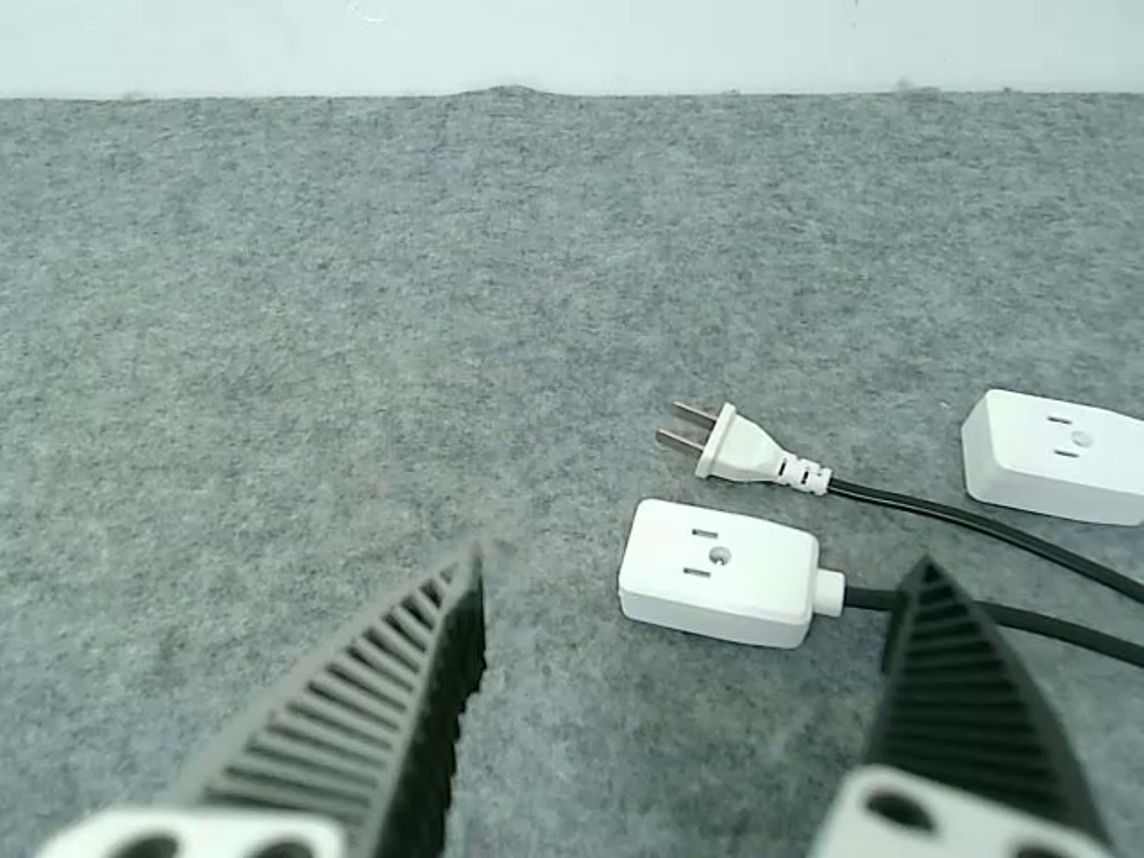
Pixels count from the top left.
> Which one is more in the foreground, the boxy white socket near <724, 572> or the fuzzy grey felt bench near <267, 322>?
boxy white socket
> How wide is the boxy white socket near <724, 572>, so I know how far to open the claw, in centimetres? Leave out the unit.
3.4
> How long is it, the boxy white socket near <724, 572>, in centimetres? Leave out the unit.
5.8
